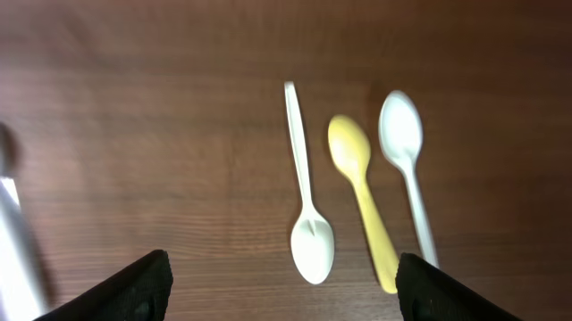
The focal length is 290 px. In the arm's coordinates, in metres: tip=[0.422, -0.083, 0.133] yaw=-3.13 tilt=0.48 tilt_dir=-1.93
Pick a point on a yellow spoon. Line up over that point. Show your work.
Yellow spoon: at (350, 151)
Where the gripper would land: (251, 204)
Gap right in the picture ≈ 0.080 m
Gap up in the picture ≈ 0.044 m
Picture right, in the arm's axes = (cos(yaw), sin(yaw)) = (cos(-3.13), sin(-3.13)) = (-1.000, -0.012)
Picture up, in the arm's axes = (-sin(yaw), cos(yaw)) = (0.012, -1.000)
Move = gap right · picture right + gap up · picture up = 0.080 · (-1.000, -0.012) + 0.044 · (0.012, -1.000) = (-0.079, -0.045) m
Goal = tip + move = (0.422, -0.083) + (-0.079, -0.045) = (0.343, -0.128) m
Distance to move = √((-0.079)² + (-0.045)²) = 0.091 m
Lined up to begin with (within 0.02 m)? 0.091 ≥ 0.02, so no
